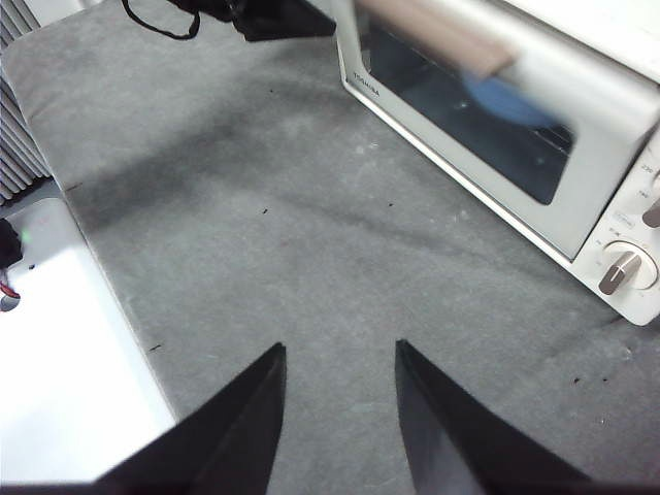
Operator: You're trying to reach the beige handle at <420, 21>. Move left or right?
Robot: right
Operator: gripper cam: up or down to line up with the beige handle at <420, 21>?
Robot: up
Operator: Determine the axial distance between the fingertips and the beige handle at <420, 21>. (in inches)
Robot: 10.0
